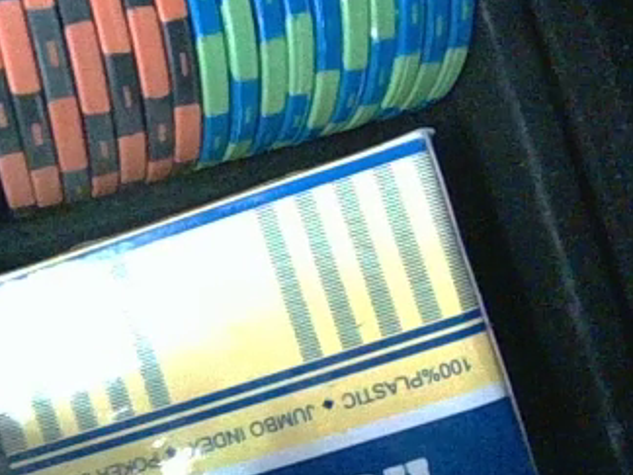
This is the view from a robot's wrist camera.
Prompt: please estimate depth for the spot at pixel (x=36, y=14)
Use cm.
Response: 8.5cm.

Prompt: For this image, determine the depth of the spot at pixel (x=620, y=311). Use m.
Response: The spot at pixel (x=620, y=311) sits about 0.092m away.

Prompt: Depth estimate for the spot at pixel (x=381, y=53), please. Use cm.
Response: Estimated at 9.4cm.

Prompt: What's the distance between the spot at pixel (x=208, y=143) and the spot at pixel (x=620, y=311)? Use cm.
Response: I get 5.5cm.

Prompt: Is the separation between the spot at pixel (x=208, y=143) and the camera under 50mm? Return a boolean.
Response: False

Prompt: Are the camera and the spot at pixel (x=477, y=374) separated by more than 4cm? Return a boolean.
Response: True

